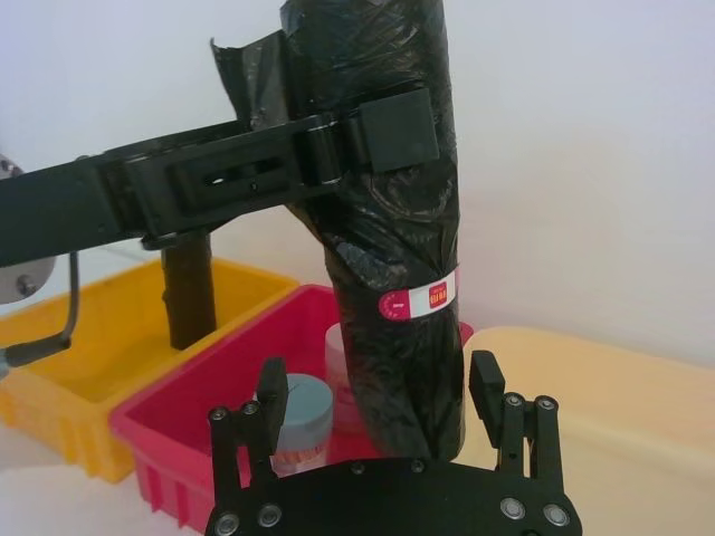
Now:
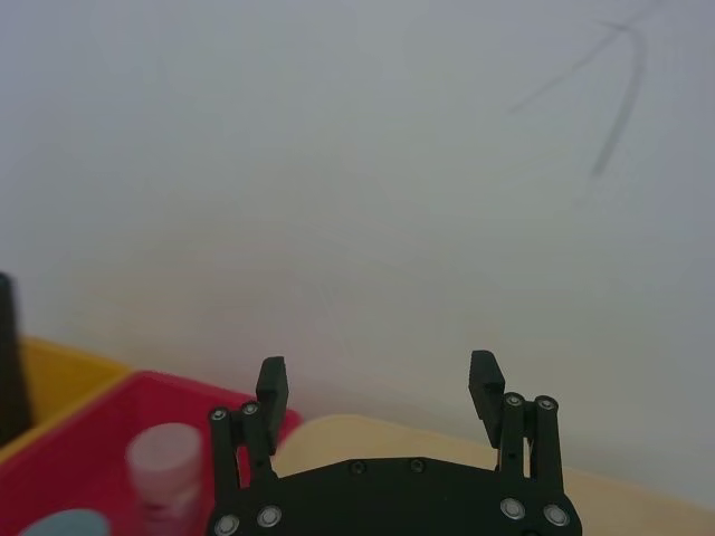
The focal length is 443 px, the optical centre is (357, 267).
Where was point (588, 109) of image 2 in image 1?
out of view
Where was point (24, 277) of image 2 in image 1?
hidden
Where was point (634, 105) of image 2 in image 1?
out of view
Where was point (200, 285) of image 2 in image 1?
hidden
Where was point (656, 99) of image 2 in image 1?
out of view
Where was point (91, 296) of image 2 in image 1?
[251, 223]
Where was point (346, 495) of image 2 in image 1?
on the gripper
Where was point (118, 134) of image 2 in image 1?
hidden
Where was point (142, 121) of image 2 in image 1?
hidden
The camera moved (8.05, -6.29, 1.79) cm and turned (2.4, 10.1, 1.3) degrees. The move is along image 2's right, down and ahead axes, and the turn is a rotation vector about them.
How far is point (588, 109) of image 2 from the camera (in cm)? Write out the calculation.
Match in image 1: out of view, so can't triangulate
Depth: about 34.1 cm
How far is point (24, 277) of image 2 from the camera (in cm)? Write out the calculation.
Match in image 1: hidden, so can't triangulate
Depth: about 53.1 cm
